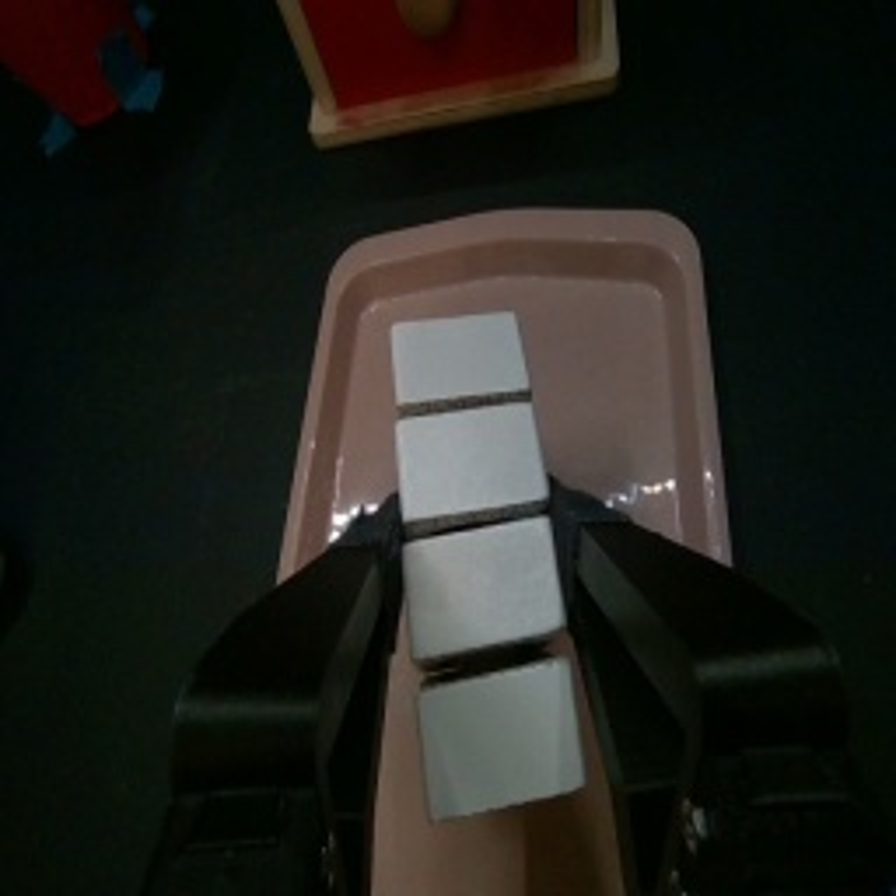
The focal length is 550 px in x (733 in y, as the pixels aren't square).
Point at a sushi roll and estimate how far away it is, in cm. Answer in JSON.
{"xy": [477, 579], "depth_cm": 12.2}
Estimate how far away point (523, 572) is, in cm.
12.3
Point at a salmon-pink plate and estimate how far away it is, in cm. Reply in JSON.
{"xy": [666, 386], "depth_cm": 19.9}
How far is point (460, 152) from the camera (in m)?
0.255
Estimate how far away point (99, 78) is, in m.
0.301
